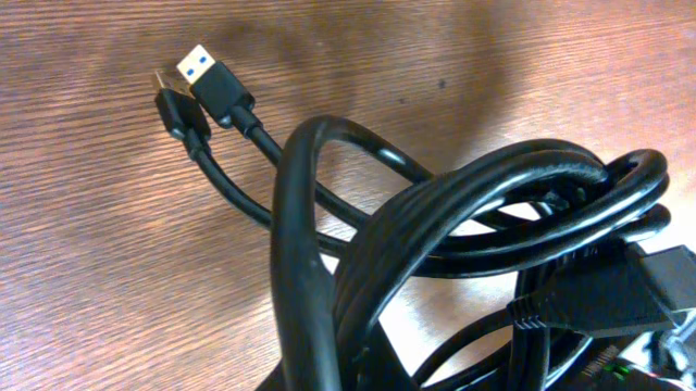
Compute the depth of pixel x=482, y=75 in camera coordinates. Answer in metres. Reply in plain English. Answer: The depth is 0.219 m.
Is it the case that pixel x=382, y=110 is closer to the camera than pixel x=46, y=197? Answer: No.
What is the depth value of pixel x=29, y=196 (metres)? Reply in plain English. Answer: Somewhere near 0.126 m.
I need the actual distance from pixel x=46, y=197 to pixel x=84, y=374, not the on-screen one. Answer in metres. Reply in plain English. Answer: About 0.072 m.
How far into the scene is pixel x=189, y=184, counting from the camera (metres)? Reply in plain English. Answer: Roughly 0.150 m.
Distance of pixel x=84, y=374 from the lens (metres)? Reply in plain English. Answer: Its depth is about 0.139 m.
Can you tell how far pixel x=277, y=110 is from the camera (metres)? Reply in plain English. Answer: Depth: 0.164 m.
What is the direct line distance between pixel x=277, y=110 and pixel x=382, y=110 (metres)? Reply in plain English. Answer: That's roughly 0.057 m.
